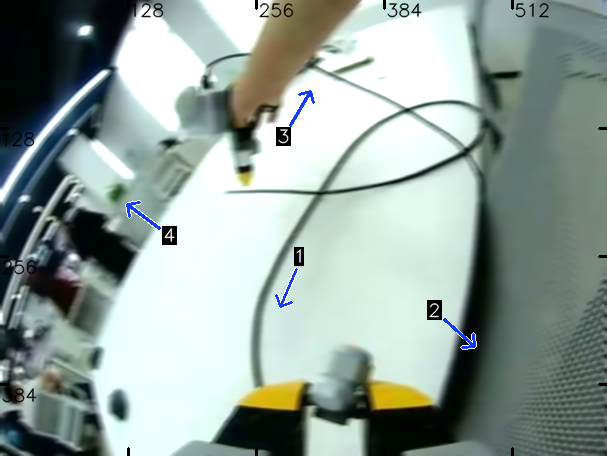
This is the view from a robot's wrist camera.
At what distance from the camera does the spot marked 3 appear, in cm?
93.2 centimeters
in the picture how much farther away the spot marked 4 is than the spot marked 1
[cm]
106.0 centimeters
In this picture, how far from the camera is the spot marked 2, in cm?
19.1 centimeters
